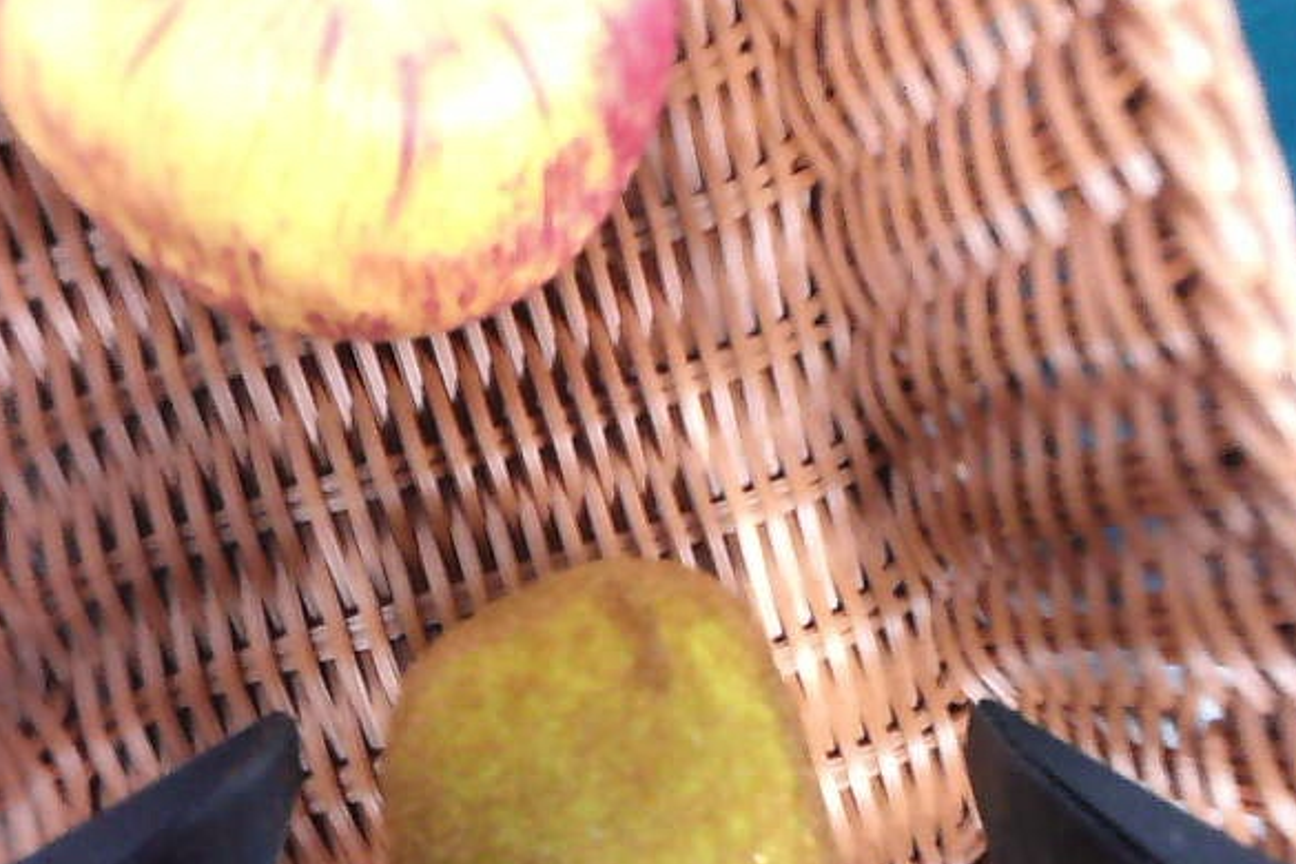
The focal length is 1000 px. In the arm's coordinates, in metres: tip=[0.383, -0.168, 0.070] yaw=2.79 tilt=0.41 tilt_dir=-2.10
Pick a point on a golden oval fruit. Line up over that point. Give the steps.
Golden oval fruit: pixel (616, 811)
Going straight down, the gripper lands at: (645, 735)
Error right in the picture ≈ -0.004 m
Error up in the picture ≈ -0.006 m
Picture right, in the arm's axes = (cos(yaw), sin(yaw)) = (cos(2.79), sin(2.79)) = (-0.939, 0.344)
Picture up, in the arm's axes = (-sin(yaw), cos(yaw)) = (-0.344, -0.939)
Move = error right × picture right + error up × picture up = -0.004 × (-0.939, 0.344) + (-0.006) × (-0.344, -0.939) = (0.006, 0.004) m
Target = tip + move = (0.383, -0.168) + (0.006, 0.004) = (0.389, -0.164) m
Distance to move = √(0.006² + 0.004²) = 0.007 m
Lined up already (within 0.02 m)? 0.007 < 0.02, so yes
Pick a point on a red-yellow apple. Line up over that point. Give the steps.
Red-yellow apple: pixel (335, 116)
Going straight down, the gripper lands at: (645, 735)
Error right in the picture ≈ -0.029 m
Error up in the picture ≈ 0.061 m
Picture right, in the arm's axes = (cos(yaw), sin(yaw)) = (cos(2.79), sin(2.79)) = (-0.939, 0.344)
Picture up, in the arm's axes = (-sin(yaw), cos(yaw)) = (-0.344, -0.939)
Move = error right × picture right + error up × picture up = -0.029 × (-0.939, 0.344) + 0.061 × (-0.344, -0.939) = (0.006, -0.067) m
Target = tip + move = (0.383, -0.168) + (0.006, -0.067) = (0.389, -0.235) m
Distance to move = √(0.006² + (-0.067)²) = 0.067 m
Lined up already (within 0.02 m)? 0.067 ≥ 0.02, so no
